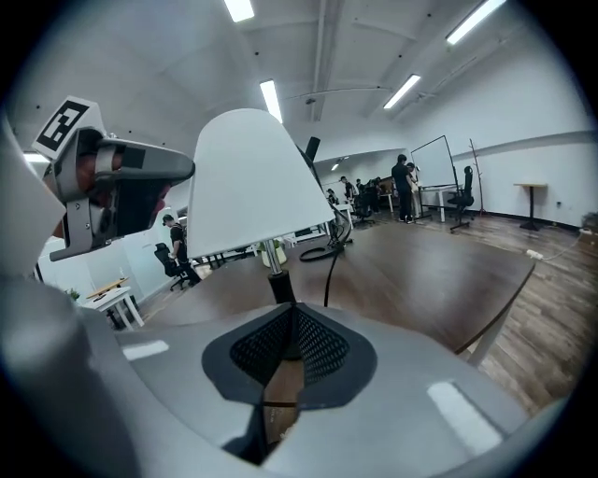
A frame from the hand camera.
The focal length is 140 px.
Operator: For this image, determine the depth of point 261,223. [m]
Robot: That's 0.105 meters.
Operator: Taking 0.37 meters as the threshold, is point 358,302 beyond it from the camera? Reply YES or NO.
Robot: NO
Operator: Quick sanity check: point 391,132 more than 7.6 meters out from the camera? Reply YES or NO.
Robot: NO
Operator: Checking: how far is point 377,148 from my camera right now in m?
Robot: I'd say 3.361 meters.
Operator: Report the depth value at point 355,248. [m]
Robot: The camera is 0.581 meters from point 355,248.
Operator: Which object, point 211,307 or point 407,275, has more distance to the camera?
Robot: Point 211,307 lies farther out.
